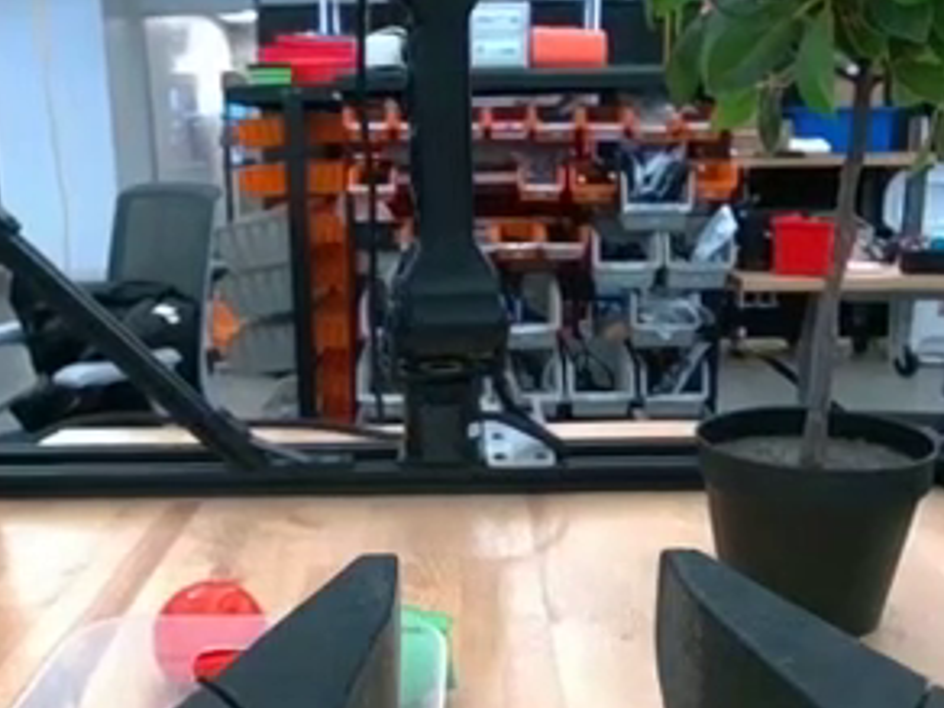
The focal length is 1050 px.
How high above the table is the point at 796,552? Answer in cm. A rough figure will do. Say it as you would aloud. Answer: Five centimetres
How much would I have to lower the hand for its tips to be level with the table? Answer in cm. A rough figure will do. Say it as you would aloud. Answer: Twenty-two centimetres
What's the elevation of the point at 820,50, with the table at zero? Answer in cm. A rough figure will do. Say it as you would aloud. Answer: Twenty-eight centimetres
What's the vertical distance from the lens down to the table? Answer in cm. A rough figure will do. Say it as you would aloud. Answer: Twenty-seven centimetres
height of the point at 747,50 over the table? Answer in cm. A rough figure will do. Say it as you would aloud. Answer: Twenty-eight centimetres
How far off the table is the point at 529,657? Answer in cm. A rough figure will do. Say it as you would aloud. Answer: Zero centimetres
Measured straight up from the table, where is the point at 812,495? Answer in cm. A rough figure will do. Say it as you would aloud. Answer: Eight centimetres
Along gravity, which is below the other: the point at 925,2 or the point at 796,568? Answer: The point at 796,568
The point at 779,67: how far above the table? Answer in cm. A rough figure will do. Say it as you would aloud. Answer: Twenty-eight centimetres
